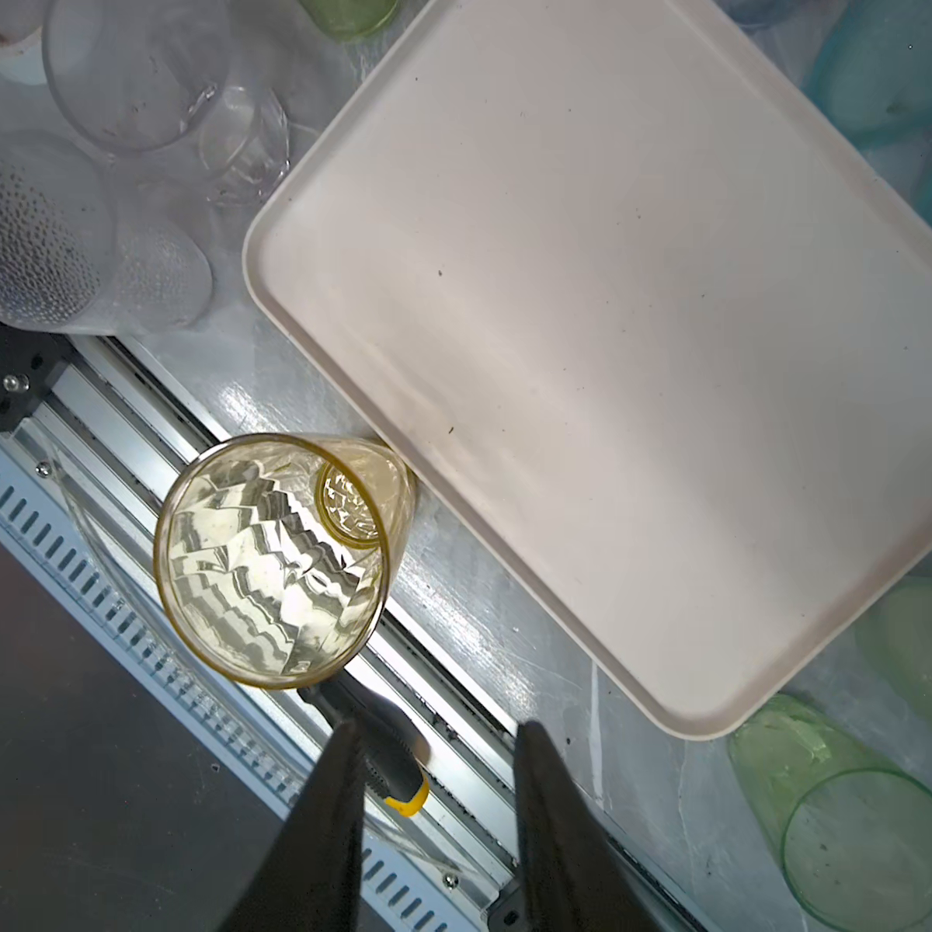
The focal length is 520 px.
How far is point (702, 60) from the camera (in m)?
0.278
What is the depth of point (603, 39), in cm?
28.1
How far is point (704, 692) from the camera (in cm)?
30.4
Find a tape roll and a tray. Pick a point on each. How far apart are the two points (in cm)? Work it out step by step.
Tape roll: pixel (12, 56), depth ≈ 29.0 cm
Tray: pixel (617, 293), depth ≈ 29.2 cm
Gap in the image plane ≈ 35.9 cm
Depth gap = 29.2 - 29.0 = 0.2 cm
Straight-line distance = sqrt(gap in the image plane^2 + depth gap^2) = sqrt(35.9^2 + 0.2^2) = 35.9 cm
